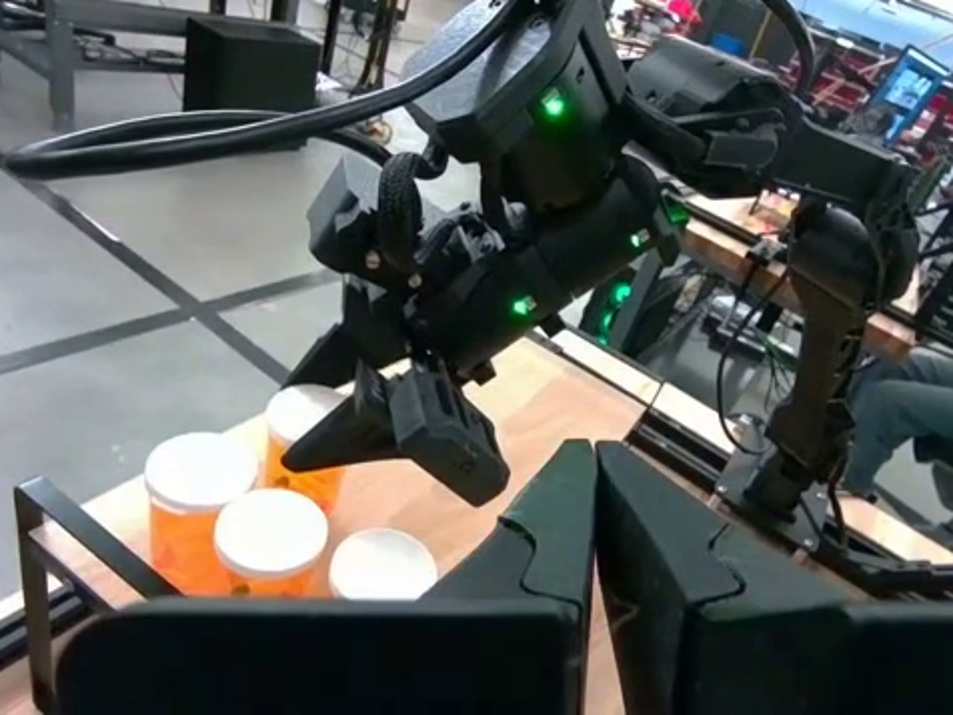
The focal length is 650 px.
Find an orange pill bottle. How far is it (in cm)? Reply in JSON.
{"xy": [201, 467], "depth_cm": 29.3}
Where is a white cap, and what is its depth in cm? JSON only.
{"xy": [271, 525], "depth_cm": 27.8}
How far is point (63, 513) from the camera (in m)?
0.289
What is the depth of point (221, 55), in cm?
298.1
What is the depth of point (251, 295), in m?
2.349
